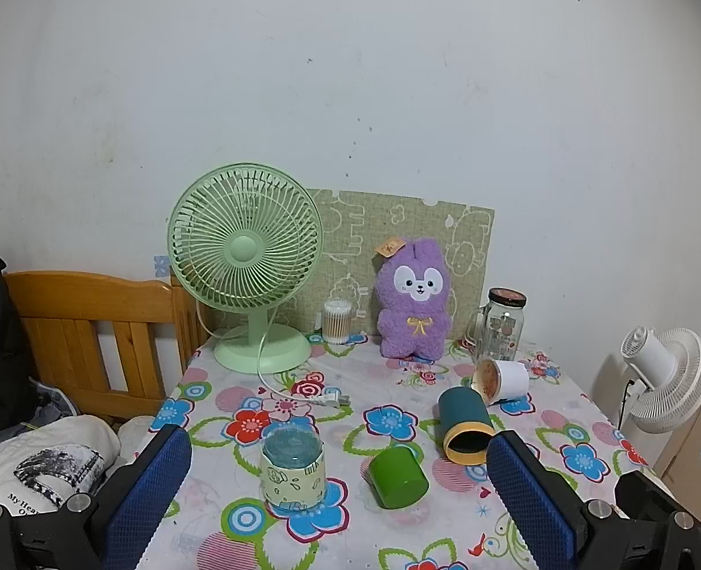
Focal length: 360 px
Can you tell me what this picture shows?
A robot gripper reaches toward a table with a floral cloth that holds a green fan, a purple plush toy, a glass jar and several cups or containers, with a white fan off to the right.
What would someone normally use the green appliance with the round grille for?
It is a fan, used to blow air and keep people cool.
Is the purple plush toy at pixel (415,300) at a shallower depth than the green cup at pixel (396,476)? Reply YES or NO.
NO
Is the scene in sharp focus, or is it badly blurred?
Fairly sharp
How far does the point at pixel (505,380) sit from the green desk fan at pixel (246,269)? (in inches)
15.8
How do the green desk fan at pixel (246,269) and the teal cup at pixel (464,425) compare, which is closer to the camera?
teal cup
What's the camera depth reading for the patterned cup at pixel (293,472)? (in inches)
11.1
